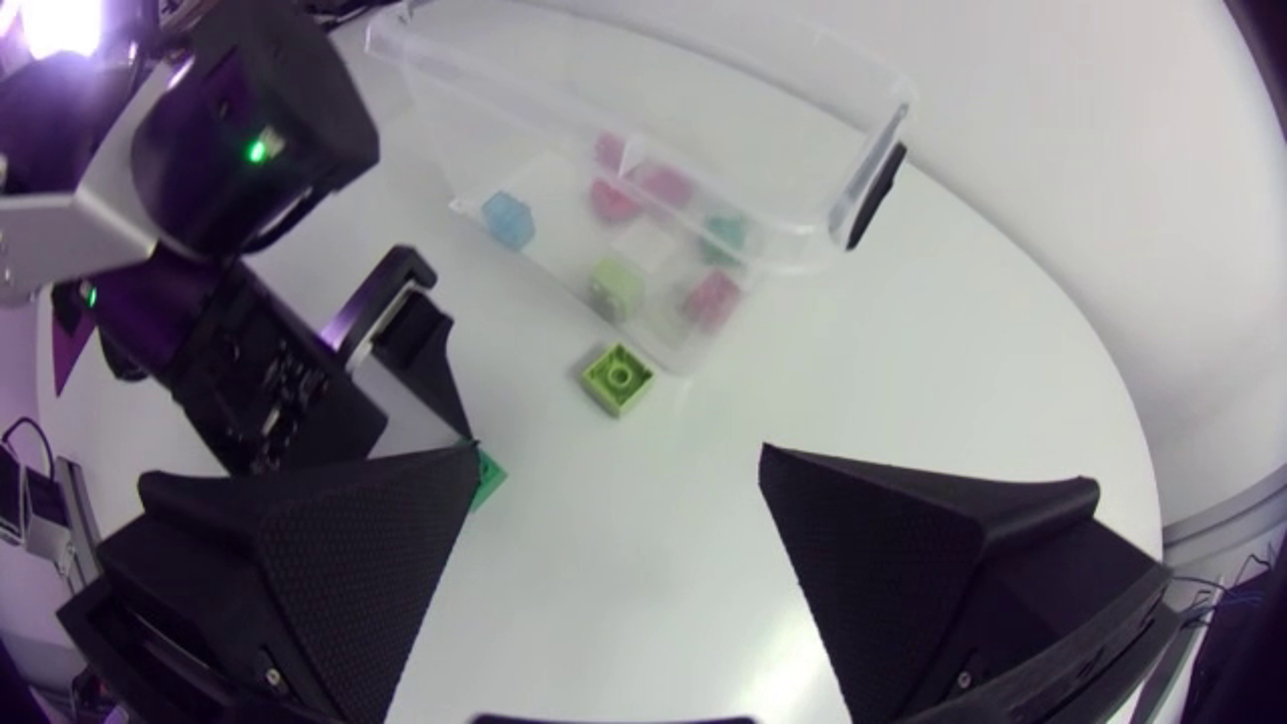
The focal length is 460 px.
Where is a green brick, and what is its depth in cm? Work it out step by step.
Location: (614, 280)
Edge pixels: (595, 270), (636, 311)
Size in the image = √((636 − 595)² + (311 − 270)²) = 58 px
Actual size ≈ 3.4 cm
Depth = focal length × actual size / size in the image = 460 × 3.4 / 58 = 27.0 cm
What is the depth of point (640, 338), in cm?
29.4
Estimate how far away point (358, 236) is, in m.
0.34
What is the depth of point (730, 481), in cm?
26.5
